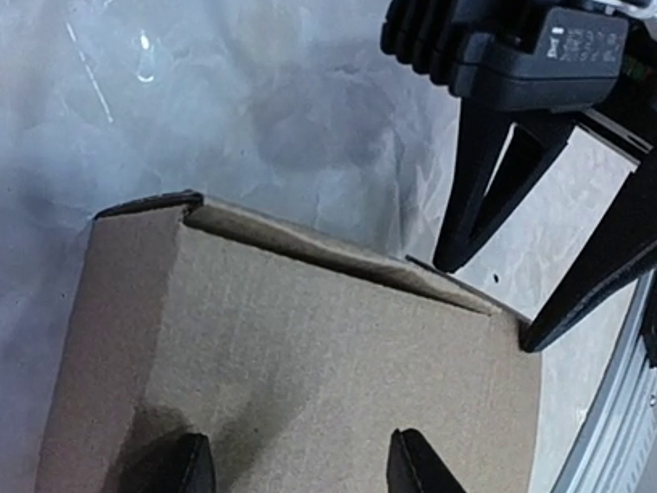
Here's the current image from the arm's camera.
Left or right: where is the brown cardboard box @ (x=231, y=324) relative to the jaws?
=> left
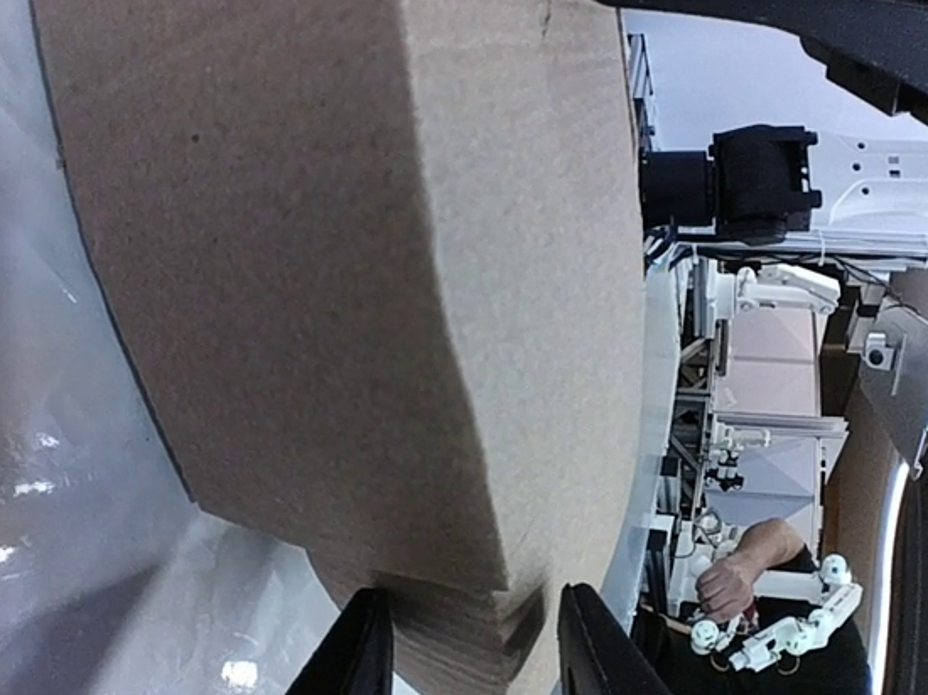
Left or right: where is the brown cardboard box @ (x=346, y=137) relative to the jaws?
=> left
